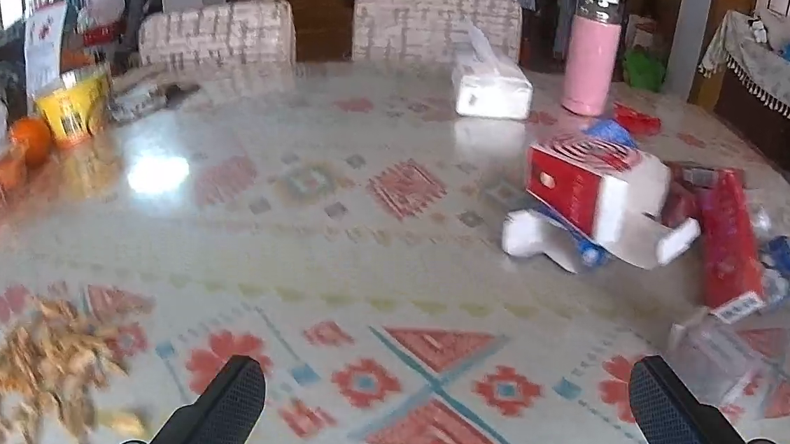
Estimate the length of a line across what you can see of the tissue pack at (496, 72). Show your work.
True span ≈ 9.2 cm
Edges: (454, 69), (524, 74)
Span in pixels = √((524 − 454)² + (74 − 69)²) = 70 px
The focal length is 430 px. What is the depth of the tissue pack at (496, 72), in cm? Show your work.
Distance from the camera = focal length × true span / span in pixels = 430 × 9.2 / 70 = 56.5 cm
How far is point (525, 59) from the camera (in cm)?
328.4
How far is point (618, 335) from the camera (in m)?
0.27
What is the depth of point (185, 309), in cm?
25.2
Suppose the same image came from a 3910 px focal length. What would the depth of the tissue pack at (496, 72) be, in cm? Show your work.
Distance from the camera = focal length × true span / span in pixels = 3910 × 9.2 / 70 = 513.9 cm
